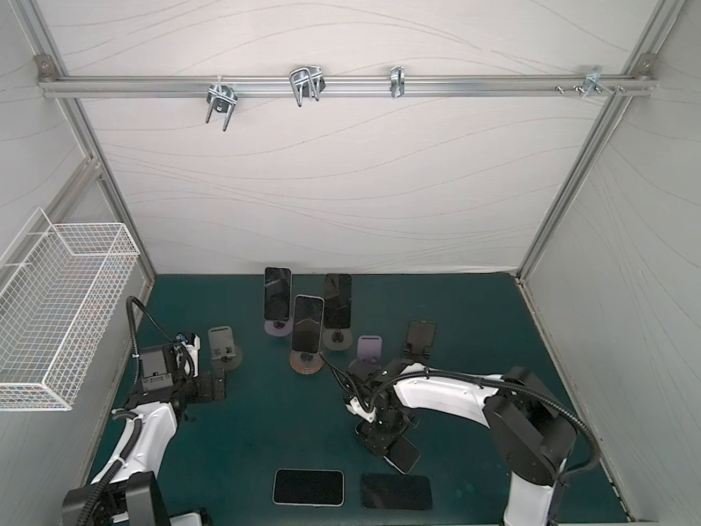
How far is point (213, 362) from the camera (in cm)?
102.6
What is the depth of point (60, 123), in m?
0.860
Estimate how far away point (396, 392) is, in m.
0.663
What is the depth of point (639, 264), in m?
0.834
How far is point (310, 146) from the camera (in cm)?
94.8
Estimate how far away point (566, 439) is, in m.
0.510
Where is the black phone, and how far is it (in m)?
(380, 490), 0.823 m
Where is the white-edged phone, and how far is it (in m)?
(299, 487), 0.825 m
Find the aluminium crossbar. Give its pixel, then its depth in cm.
(51, 86), 79.2 cm
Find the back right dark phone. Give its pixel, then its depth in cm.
(338, 291), 100.8 cm
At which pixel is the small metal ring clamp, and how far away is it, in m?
(397, 84), 0.804 m
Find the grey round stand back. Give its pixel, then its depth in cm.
(335, 340), 109.6 cm
